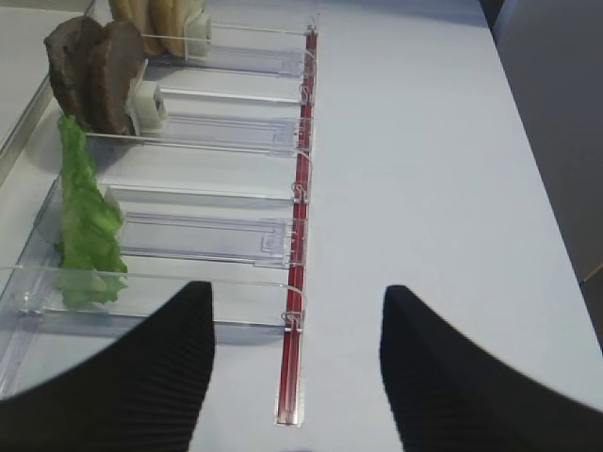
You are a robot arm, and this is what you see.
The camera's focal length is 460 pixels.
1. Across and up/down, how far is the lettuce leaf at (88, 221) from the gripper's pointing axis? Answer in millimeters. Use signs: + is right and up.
[-117, -30]
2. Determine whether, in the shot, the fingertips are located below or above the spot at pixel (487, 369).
above
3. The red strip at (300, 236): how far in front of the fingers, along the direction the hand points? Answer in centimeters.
20.6
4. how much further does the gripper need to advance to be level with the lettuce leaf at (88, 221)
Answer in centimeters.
13.0
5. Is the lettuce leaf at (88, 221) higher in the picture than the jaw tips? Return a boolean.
true
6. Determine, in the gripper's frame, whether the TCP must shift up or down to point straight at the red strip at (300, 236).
down
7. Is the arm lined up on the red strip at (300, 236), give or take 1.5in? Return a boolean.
false
